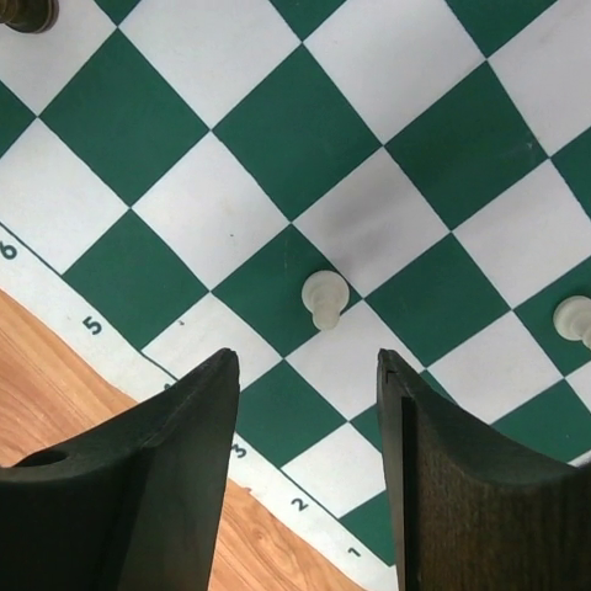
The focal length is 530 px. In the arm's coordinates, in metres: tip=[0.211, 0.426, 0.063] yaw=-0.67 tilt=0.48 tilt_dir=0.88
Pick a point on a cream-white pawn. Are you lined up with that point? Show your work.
Cream-white pawn: pixel (326, 292)
Going straight down, the gripper lands at: (308, 325)
Offset right in the image ≈ 0.005 m
Offset up in the image ≈ 0.008 m
Image right, in the arm's axes = (cos(yaw), sin(yaw)) = (cos(-0.67), sin(-0.67)) = (0.784, -0.621)
Image up, in the arm's axes = (-sin(yaw), cos(yaw)) = (0.621, 0.784)
Move = offset right · image right + offset up · image up = 0.005 · (0.784, -0.621) + 0.008 · (0.621, 0.784) = (0.009, 0.003) m
Target = tip + move = (0.211, 0.426) + (0.009, 0.003) = (0.220, 0.429) m
Distance to move = √(0.009² + 0.003²) = 0.009 m
Lined up (within 0.02 m)? 0.009 < 0.02, so yes
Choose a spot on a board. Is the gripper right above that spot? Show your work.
Board: pixel (450, 148)
Going straight down, the gripper lands at: (308, 325)
Offset right in the image ≈ 0.043 m
Offset up in the image ≈ 0.053 m
Image right, in the arm's axes = (cos(yaw), sin(yaw)) = (cos(-0.67), sin(-0.67)) = (0.784, -0.621)
Image up, in the arm's axes = (-sin(yaw), cos(yaw)) = (0.621, 0.784)
Move = offset right · image right + offset up · image up = 0.043 · (0.784, -0.621) + 0.053 · (0.621, 0.784) = (0.067, 0.015) m
Target = tip + move = (0.211, 0.426) + (0.067, 0.015) = (0.278, 0.441) m
Distance to move = √(0.067² + 0.015²) = 0.069 m
Lined up (within 0.02 m)? 0.069 ≥ 0.02, so no
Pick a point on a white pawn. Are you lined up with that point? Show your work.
White pawn: pixel (576, 314)
Going straight down, the gripper lands at: (308, 325)
Offset right in the image ≈ 0.090 m
Offset up in the image ≈ -0.001 m
Image right, in the arm's axes = (cos(yaw), sin(yaw)) = (cos(-0.67), sin(-0.67)) = (0.784, -0.621)
Image up, in the arm's axes = (-sin(yaw), cos(yaw)) = (0.621, 0.784)
Move = offset right · image right + offset up · image up = 0.090 · (0.784, -0.621) + (-0.001) · (0.621, 0.784) = (0.070, -0.057) m
Target = tip + move = (0.211, 0.426) + (0.070, -0.057) = (0.281, 0.369) m
Distance to move = √(0.070² + (-0.057)²) = 0.090 m
Lined up (within 0.02 m)? 0.090 ≥ 0.02, so no
